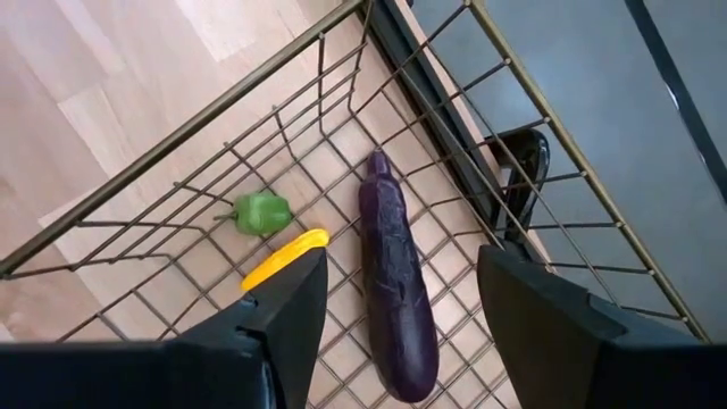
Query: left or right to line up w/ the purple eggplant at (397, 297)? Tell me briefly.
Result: Looks like right.
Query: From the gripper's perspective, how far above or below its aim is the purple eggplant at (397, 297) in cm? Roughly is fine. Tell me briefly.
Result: Should be 8 cm down.
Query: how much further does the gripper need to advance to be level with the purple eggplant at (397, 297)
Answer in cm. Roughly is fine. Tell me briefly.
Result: 10 cm ahead.
